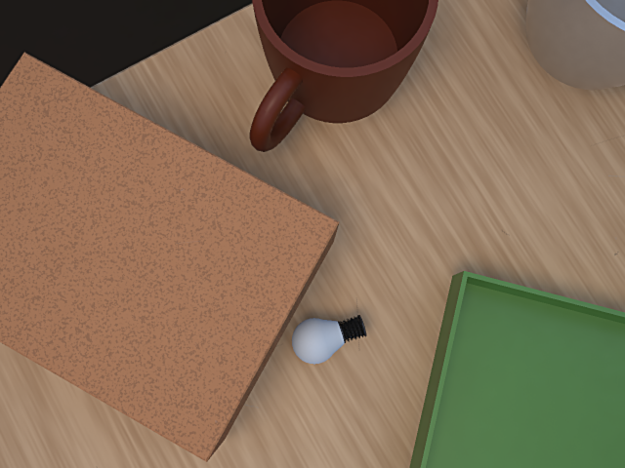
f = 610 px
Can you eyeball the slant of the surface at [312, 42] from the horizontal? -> approx. 0 degrees
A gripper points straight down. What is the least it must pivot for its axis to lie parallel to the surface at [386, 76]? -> approx. 1 degree
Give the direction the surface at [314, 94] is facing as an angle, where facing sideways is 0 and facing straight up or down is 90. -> approx. 3 degrees
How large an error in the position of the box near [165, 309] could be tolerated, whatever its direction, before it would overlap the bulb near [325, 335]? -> approx. 0.5 cm
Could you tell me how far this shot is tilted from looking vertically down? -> approx. 10 degrees
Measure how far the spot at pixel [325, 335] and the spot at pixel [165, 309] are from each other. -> approx. 8.0 cm
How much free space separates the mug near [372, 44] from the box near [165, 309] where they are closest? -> approx. 1.6 cm
